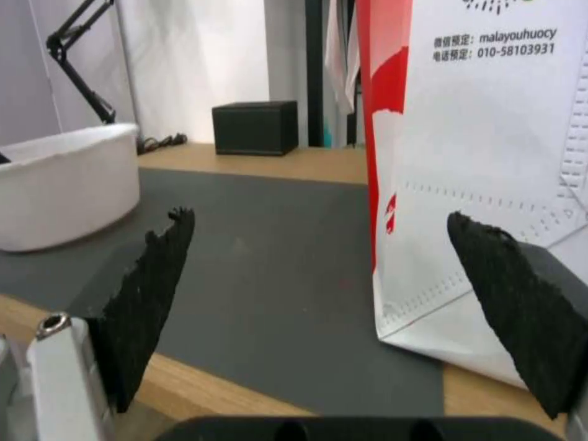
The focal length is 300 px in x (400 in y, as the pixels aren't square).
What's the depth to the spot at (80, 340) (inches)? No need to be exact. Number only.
3
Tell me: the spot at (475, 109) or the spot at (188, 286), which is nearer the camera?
spot at (475, 109)
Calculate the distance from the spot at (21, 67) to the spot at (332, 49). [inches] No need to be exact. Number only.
50
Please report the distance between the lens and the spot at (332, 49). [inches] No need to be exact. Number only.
12
